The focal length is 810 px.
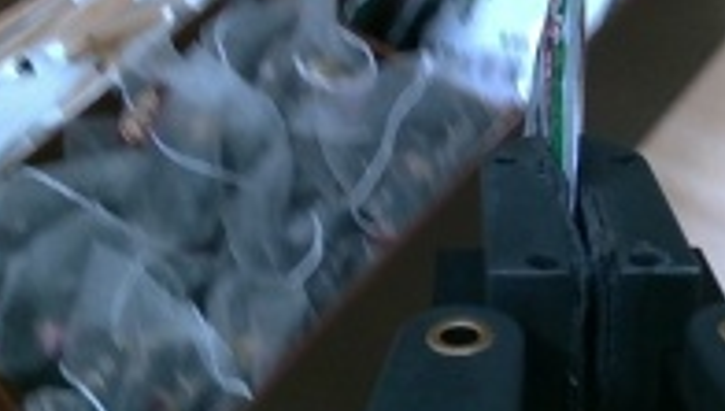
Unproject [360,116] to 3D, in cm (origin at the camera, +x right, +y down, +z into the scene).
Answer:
(0.0, -2.3, 21.0)

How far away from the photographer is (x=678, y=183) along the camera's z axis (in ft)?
0.750

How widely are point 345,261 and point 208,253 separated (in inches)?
1.50

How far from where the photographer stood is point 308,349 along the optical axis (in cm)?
16.9

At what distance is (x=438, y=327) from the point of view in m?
0.072

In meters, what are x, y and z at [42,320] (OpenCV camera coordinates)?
(-0.078, 0.028, 0.217)

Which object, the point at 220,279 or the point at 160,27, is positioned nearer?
the point at 220,279

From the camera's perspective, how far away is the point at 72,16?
12.15 inches

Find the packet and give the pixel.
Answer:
(560,35)

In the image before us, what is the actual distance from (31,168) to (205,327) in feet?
0.252

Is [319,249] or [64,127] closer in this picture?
[319,249]

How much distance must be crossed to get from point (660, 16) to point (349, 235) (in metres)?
0.102

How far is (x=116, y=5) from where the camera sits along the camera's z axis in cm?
29.6

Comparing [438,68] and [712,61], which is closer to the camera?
[438,68]

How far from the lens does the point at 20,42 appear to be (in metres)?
0.312

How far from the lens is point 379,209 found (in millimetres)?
204

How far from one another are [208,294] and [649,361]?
15.3 centimetres

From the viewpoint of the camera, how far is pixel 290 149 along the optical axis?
21.7cm
